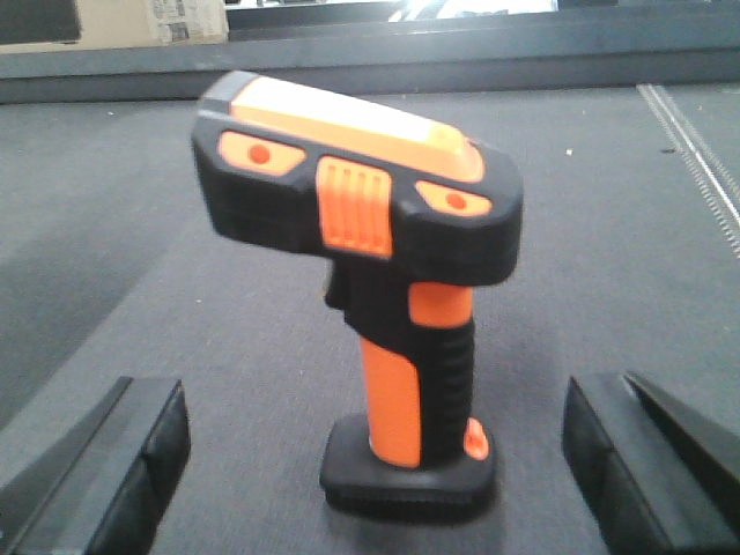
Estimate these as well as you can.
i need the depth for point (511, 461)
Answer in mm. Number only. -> 274
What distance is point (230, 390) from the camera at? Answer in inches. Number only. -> 13.1
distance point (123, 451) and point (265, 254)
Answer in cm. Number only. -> 37.1
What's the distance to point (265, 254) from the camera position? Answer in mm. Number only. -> 457
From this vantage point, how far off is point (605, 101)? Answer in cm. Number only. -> 68.1
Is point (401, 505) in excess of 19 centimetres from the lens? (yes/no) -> Yes
